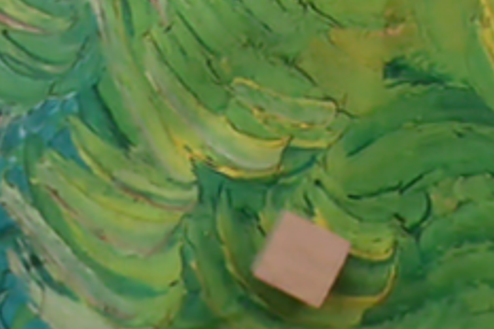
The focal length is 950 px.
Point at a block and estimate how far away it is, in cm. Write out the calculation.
Location: (304, 255)
Edge pixels: (267, 242), (336, 276)
Span in pixels = √((336 - 267)² + (276 - 242)²) = 77 px
Real span ≈ 2.0 cm
Distance = focal length × real span / span in pixels = 950 × 2.0 / 77 = 24.7 cm
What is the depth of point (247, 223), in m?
0.274
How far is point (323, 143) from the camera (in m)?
0.277
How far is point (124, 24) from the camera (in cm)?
27.4
